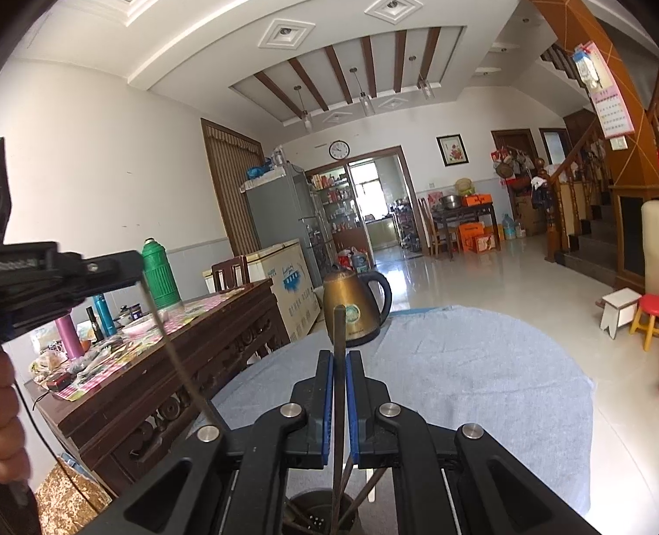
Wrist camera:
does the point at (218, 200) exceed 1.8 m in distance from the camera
Yes
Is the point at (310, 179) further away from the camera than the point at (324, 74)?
Yes
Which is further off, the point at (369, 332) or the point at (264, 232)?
The point at (264, 232)
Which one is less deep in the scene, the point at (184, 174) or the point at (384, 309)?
The point at (384, 309)
